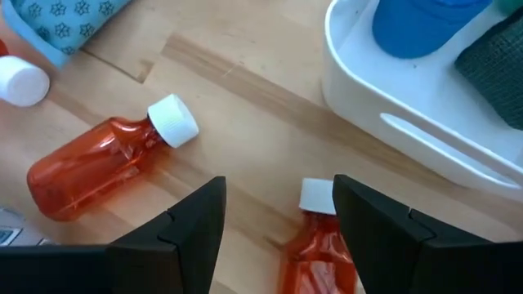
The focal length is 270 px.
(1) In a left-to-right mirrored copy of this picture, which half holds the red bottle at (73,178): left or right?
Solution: right
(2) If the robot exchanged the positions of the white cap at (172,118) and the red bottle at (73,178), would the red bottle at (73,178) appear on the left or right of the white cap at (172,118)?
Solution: right
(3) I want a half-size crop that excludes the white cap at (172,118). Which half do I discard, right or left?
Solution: left
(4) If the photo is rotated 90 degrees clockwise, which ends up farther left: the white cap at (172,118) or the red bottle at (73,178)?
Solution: the red bottle
